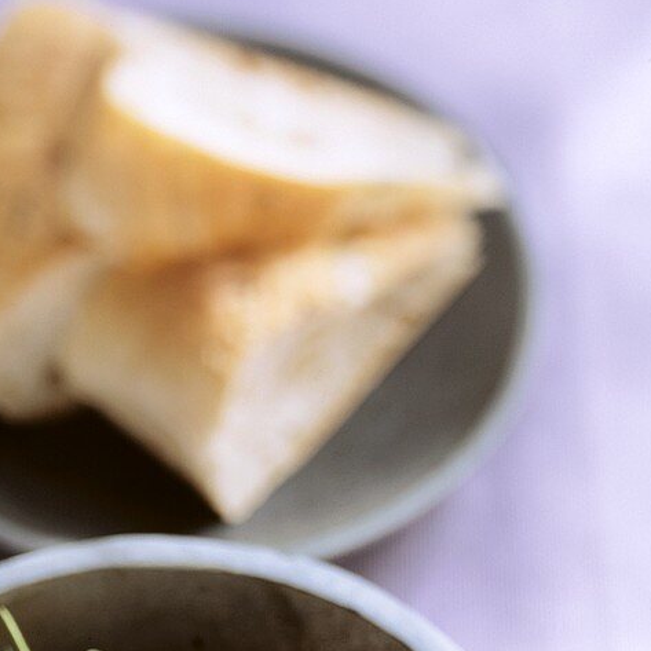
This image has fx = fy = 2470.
[request] 75 centimeters: is the white bread slice at x=251, y=153 farther than that from the camera? Answer yes or no.
[reply] no
[request] How distant is the grey plate at x=101, y=456 from the white bread slice at x=251, y=153? I need it in cm. Answer in a sentence.
[reply] The white bread slice at x=251, y=153 and the grey plate at x=101, y=456 are 8.1 centimeters apart.
[request] Give me the depth of the grey plate. I need it in cm. Answer in a sentence.
[reply] In camera coordinates, the grey plate has a depth of 59.8 centimeters.
[request] Looking at this photo, what's the depth of the point at x=368, y=475? I need it in cm. Answer in a sentence.
[reply] The distance from the camera to the point at x=368, y=475 is 59.0 centimeters.
[request] Which is more close to camera, the point at x=599, y=544 or the point at x=574, y=55? Answer in a sentence.
[reply] Of the point at x=599, y=544 and the point at x=574, y=55, the shallower in depth is the point at x=599, y=544.
